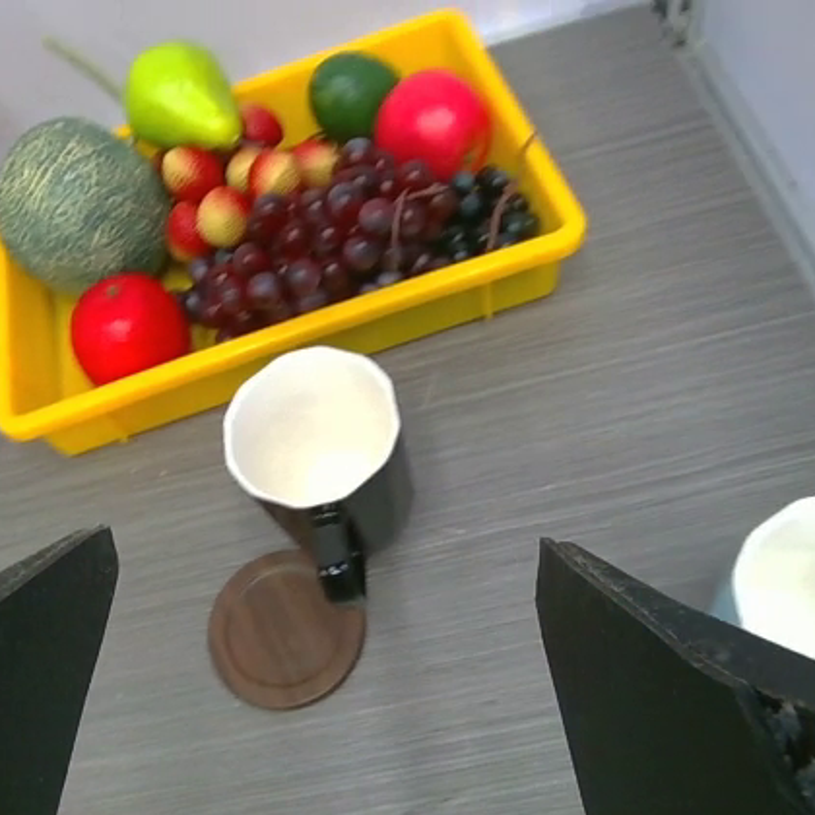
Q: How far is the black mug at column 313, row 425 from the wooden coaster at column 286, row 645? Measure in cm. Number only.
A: 12.5
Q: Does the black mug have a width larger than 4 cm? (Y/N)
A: Y
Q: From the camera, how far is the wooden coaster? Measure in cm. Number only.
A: 41.4
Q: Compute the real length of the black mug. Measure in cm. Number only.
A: 10.9
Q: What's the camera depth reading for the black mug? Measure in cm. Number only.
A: 37.3
